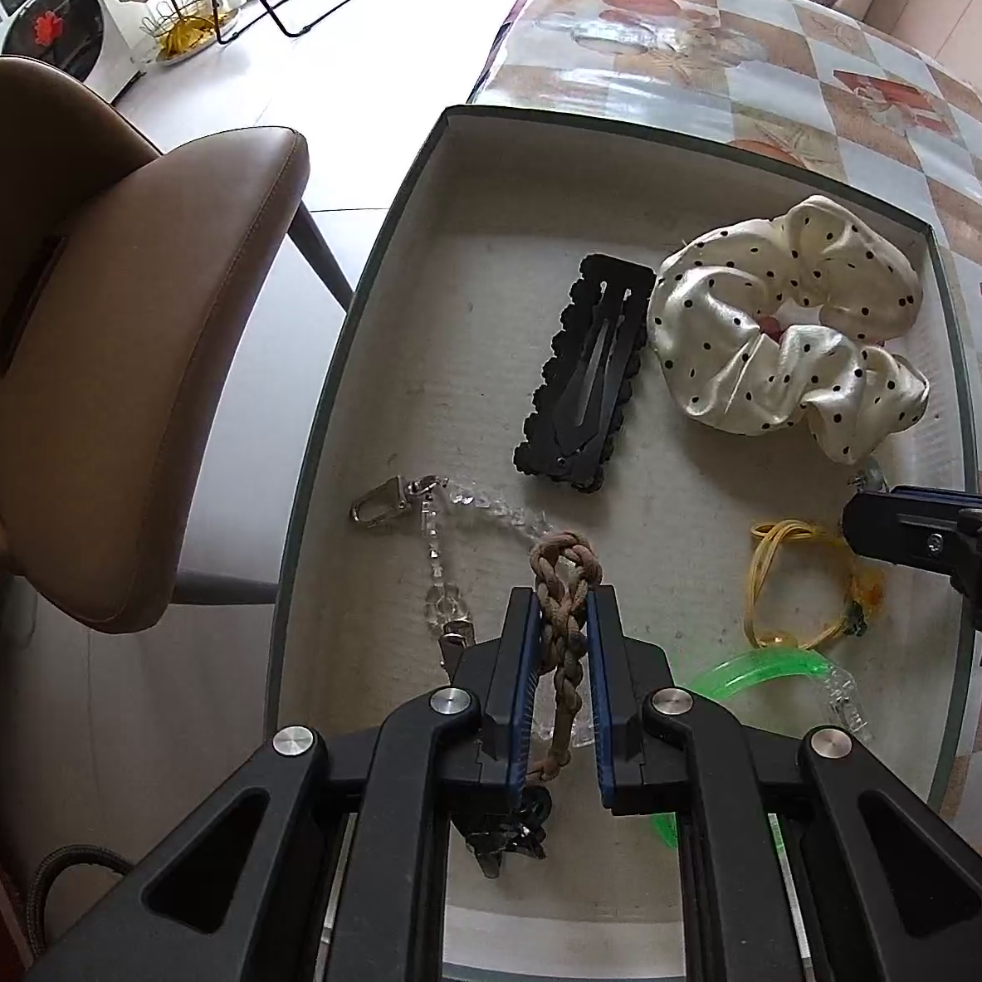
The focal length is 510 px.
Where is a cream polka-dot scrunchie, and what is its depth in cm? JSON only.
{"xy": [792, 335], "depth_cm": 14.4}
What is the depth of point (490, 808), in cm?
6.3
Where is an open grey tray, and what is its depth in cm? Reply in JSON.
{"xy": [945, 368], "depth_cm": 15.5}
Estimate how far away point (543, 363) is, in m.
0.168
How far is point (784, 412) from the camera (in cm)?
14.6
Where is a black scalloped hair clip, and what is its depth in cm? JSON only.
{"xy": [584, 377], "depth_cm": 16.1}
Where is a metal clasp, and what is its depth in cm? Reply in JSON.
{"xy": [380, 502], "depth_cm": 15.3}
